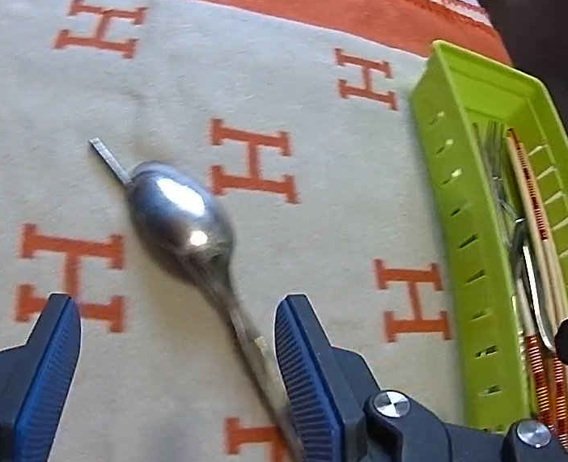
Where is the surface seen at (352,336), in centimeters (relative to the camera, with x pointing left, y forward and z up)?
(-3.5, 23.9, -5.1)

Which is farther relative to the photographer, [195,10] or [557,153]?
[557,153]

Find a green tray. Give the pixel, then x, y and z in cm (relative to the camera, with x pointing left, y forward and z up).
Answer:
(449, 153), at (-10.1, 28.5, 4.4)

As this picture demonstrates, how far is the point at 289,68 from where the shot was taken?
0.975 feet

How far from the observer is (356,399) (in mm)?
88

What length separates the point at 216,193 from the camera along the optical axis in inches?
9.45

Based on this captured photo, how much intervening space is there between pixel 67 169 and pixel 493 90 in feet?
0.983

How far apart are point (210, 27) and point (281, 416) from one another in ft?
0.738

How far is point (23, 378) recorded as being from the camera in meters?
0.080

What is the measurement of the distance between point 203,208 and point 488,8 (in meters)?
0.841

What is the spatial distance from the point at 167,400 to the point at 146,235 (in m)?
0.073

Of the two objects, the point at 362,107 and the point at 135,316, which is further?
the point at 362,107

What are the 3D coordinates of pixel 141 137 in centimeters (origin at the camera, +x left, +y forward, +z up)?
(7.0, 23.6, 4.6)

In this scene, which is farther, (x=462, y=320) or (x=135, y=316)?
(x=462, y=320)

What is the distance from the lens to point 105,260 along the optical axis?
204 millimetres

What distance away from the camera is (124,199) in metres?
0.219

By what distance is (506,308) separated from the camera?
231mm

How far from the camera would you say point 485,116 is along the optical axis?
361 millimetres

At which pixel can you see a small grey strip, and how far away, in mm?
(111, 157), 223 mm
